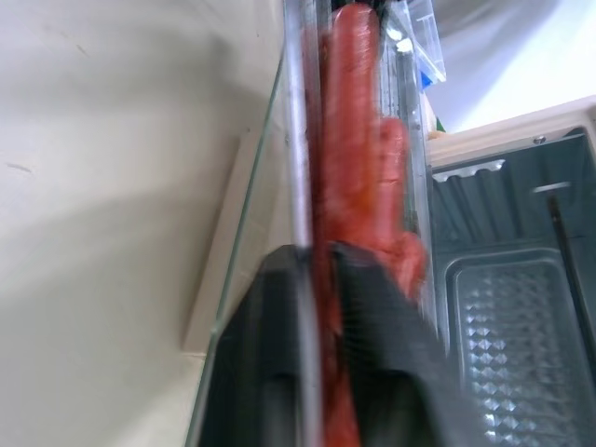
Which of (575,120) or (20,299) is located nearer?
(20,299)

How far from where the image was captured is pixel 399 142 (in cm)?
12.6

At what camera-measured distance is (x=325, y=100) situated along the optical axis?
108 millimetres

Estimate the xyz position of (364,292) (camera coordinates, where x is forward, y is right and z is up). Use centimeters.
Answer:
(7.0, 1.4, -1.3)

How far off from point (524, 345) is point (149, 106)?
395mm

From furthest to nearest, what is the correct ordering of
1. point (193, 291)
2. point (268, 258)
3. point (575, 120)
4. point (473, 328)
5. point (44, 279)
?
1. point (473, 328)
2. point (575, 120)
3. point (193, 291)
4. point (44, 279)
5. point (268, 258)

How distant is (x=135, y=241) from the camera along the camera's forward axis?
0.158 m

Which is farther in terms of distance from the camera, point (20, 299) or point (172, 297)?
point (172, 297)

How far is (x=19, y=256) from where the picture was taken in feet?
0.396

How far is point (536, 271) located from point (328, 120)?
14.83 inches

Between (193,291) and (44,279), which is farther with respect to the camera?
(193,291)

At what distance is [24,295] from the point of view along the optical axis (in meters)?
0.119

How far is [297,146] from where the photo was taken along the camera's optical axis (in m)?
0.104

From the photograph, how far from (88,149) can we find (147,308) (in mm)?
70

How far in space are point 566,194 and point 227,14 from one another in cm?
30.5

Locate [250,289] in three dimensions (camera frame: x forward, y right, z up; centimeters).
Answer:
(8.0, -0.9, -1.4)

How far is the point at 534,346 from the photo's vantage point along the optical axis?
0.358 m

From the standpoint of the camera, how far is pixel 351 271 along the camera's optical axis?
0.075 meters

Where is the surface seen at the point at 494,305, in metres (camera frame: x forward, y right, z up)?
(0.393, 0.218, -0.089)

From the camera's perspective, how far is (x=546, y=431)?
320 millimetres

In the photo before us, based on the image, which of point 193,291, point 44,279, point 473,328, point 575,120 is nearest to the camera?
point 44,279

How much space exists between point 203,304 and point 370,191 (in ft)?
0.366
